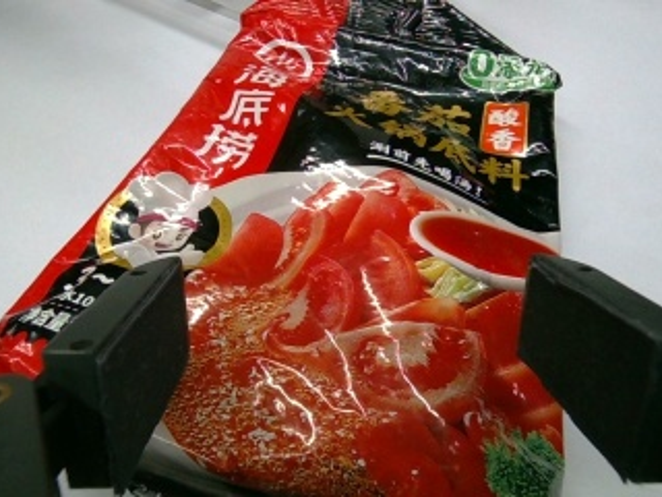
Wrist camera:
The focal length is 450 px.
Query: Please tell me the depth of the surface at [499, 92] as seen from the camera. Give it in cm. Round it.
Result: 19
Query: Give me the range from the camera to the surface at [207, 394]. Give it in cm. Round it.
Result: 10
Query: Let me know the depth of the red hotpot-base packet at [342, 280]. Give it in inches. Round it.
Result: 5
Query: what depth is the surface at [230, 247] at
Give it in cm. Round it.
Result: 13
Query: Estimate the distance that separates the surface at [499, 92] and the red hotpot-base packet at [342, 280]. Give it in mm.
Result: 125
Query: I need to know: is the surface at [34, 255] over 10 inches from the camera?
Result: no
